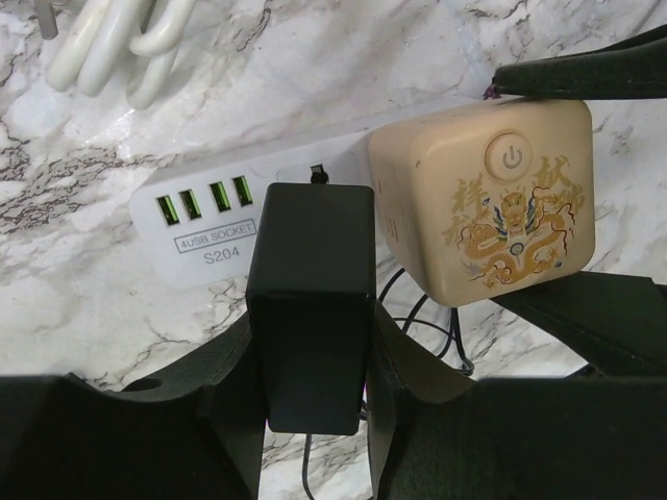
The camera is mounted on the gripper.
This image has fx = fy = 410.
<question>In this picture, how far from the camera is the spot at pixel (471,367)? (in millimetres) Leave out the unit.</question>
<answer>270</answer>
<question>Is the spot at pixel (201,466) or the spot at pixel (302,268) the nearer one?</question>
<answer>spot at pixel (201,466)</answer>
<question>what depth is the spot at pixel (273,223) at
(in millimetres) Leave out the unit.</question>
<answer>108</answer>
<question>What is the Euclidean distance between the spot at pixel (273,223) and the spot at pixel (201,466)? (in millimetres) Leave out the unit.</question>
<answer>60</answer>
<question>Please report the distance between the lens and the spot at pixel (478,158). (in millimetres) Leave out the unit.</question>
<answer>112</answer>
